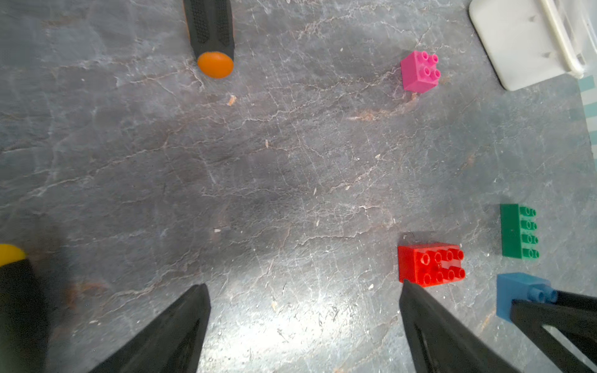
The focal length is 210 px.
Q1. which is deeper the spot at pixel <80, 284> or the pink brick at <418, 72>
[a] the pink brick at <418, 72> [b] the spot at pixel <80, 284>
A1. [a] the pink brick at <418, 72>

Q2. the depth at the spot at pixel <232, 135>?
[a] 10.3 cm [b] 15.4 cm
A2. [b] 15.4 cm

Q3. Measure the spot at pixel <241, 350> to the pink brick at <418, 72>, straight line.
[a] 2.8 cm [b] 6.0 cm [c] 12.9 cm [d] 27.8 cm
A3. [d] 27.8 cm

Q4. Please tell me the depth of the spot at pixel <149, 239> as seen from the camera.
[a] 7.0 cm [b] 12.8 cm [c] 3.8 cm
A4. [b] 12.8 cm

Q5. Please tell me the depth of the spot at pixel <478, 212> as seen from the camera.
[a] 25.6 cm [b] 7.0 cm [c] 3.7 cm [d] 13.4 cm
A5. [a] 25.6 cm

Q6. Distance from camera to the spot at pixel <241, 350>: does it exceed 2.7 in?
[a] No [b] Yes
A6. [b] Yes

